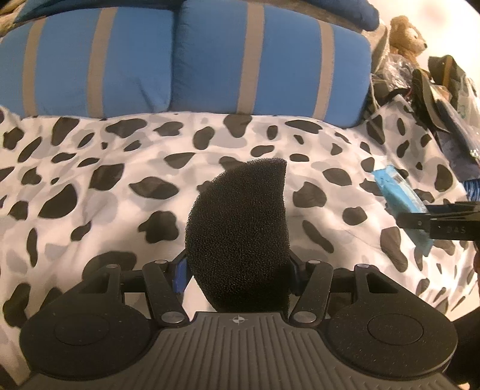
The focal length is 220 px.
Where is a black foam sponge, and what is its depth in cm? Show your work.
Location: (237, 232)
Endpoints: (185, 235), (288, 235)
Apparent size = 288 - 185 = 103 px
Physical size ≈ 5.4 cm
Depth = focal length · physical size / apparent size = 220 · 5.4 / 103 = 11.5 cm
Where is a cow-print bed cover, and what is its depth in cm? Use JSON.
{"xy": [92, 194], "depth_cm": 30.9}
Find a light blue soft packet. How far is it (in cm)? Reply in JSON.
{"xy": [400, 198], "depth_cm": 22.3}
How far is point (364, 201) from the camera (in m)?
0.385
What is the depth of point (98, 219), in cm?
27.6
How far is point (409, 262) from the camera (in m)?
0.302
